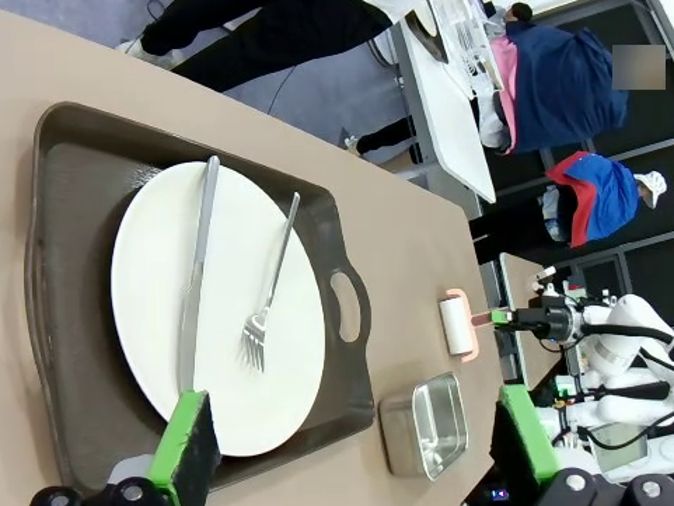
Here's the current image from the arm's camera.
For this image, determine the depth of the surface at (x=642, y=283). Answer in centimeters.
approximately 401.6 cm

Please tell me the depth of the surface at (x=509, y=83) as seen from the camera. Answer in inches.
approximately 82.9 in

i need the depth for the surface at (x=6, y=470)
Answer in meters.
approximately 0.242 m

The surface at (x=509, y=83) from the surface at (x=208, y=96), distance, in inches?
approximately 76.0 in

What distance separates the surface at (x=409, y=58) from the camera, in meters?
approximately 1.277 m

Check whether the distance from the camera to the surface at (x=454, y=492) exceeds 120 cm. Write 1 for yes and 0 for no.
0

